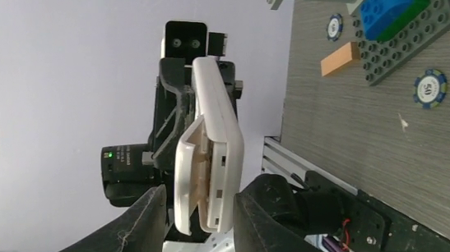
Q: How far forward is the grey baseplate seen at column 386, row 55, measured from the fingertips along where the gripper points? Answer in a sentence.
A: I'd say 27.2 cm.
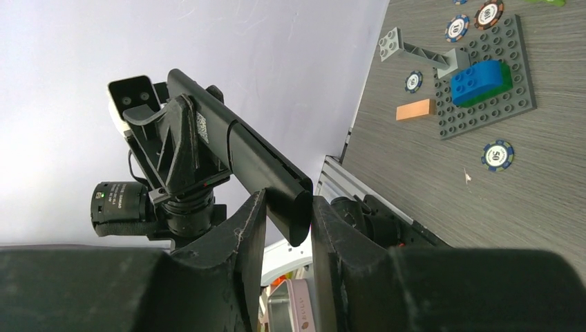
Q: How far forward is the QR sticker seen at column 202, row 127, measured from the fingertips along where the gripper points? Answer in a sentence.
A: I'd say 6.2 cm.
